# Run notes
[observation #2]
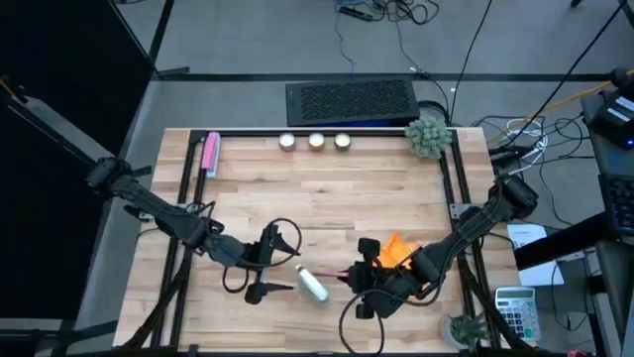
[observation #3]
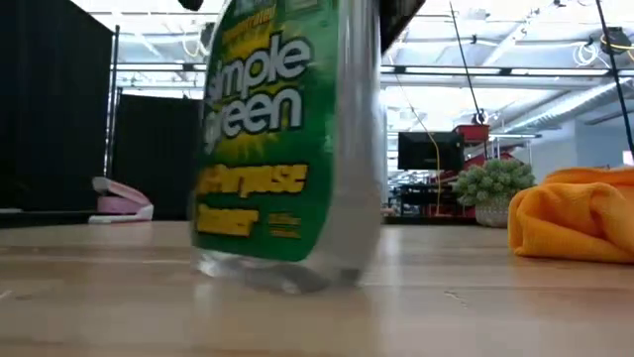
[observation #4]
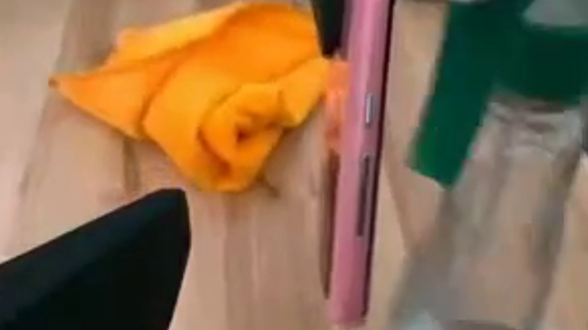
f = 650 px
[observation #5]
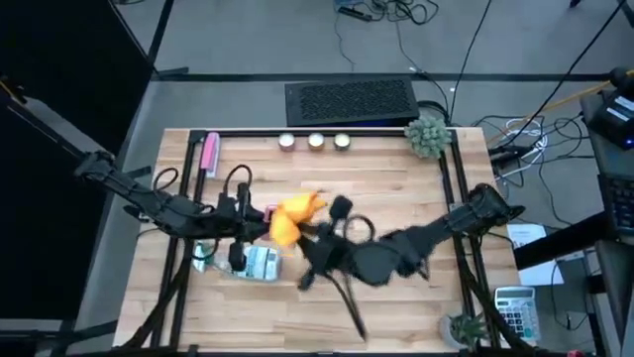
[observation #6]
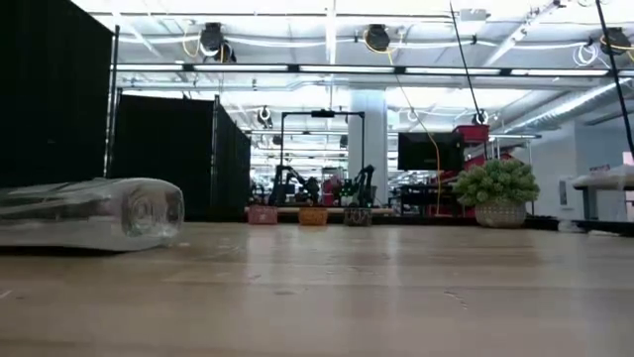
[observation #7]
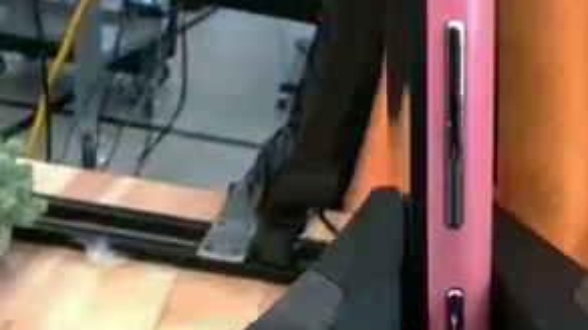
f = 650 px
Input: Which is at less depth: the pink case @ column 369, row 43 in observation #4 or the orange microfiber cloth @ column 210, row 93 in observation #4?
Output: The pink case @ column 369, row 43 in observation #4 and the orange microfiber cloth @ column 210, row 93 in observation #4 differ in depth, and the closer of them is the pink case.
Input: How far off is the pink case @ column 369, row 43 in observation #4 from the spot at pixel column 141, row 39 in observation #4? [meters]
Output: Straight-line distance, the spot at pixel column 141, row 39 in observation #4 to the pink case @ column 369, row 43 in observation #4: 0.310m.
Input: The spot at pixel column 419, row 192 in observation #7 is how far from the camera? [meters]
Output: The z-distance from the camera to the spot at pixel column 419, row 192 in observation #7 is 0.077m.
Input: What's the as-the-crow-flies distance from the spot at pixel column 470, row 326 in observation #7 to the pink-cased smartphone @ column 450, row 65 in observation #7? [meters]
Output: From the spot at pixel column 470, row 326 in observation #7 to the pink-cased smartphone @ column 450, row 65 in observation #7 it is 0.031m.
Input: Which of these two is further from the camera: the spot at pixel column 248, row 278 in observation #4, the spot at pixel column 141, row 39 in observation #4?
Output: In terms of distance to the camera, between the spot at pixel column 248, row 278 in observation #4 and the spot at pixel column 141, row 39 in observation #4 the larger belongs to the spot at pixel column 141, row 39 in observation #4.
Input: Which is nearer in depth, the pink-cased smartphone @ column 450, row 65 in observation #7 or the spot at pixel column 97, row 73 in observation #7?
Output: Of the pink-cased smartphone @ column 450, row 65 in observation #7 and the spot at pixel column 97, row 73 in observation #7, the lower depth value goes to the pink-cased smartphone @ column 450, row 65 in observation #7.
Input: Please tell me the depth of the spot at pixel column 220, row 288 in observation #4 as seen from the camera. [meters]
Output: The camera depth at the spot at pixel column 220, row 288 in observation #4 is 0.369m.
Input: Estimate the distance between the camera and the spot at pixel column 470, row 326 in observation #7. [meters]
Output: From where the picture was taken, the spot at pixel column 470, row 326 in observation #7 is about 0.077m away.
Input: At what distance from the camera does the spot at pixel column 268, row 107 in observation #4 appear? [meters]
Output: The distance from the camera to the spot at pixel column 268, row 107 in observation #4 is 0.403m.
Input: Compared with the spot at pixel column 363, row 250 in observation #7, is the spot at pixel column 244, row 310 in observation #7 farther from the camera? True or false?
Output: True.
